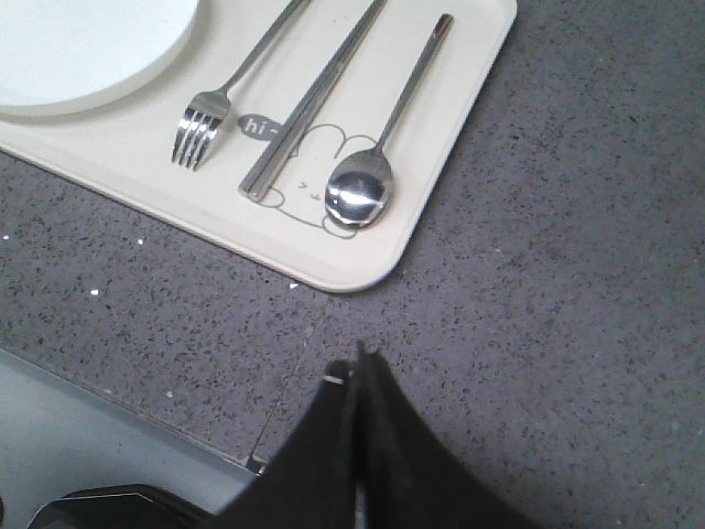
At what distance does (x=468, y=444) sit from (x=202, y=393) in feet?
0.415

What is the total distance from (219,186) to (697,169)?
280 mm

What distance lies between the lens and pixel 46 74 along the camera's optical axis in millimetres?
345

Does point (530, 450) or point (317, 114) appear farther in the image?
point (317, 114)

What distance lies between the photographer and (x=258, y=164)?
1.031 ft

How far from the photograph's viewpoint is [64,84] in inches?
13.41

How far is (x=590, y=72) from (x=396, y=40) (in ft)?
0.425

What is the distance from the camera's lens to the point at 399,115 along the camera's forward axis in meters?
0.337

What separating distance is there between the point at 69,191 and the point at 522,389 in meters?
0.266

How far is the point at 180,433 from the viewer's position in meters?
0.250

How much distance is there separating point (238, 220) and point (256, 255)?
0.100 feet

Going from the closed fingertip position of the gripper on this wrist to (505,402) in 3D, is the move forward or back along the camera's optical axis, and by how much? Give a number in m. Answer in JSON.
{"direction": "forward", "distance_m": 0.142}

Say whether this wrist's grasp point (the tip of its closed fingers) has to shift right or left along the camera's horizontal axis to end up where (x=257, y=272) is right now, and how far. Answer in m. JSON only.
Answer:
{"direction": "left", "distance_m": 0.052}

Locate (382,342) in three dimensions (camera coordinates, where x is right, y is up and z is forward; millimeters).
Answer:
(17, -45, 272)

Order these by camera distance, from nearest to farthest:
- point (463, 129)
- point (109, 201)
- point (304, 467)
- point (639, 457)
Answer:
1. point (304, 467)
2. point (639, 457)
3. point (109, 201)
4. point (463, 129)

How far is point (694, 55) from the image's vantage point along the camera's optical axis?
36.7 cm

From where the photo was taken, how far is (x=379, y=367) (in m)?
0.109

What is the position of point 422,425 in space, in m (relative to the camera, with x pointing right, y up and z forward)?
(0.012, -0.027, 0.086)

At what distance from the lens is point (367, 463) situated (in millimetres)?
90

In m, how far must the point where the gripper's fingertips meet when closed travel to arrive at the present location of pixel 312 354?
0.154

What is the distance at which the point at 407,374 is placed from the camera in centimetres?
26.4

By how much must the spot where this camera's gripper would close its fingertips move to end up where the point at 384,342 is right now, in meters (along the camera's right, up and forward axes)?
(0.015, -0.013, 0.155)

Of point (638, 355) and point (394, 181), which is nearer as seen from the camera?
point (638, 355)

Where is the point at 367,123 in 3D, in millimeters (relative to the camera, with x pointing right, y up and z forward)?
(11, 79, 336)

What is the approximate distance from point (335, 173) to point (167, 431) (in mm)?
157

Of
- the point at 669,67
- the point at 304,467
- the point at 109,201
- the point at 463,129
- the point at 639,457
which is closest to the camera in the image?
the point at 304,467

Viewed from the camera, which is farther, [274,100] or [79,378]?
[274,100]
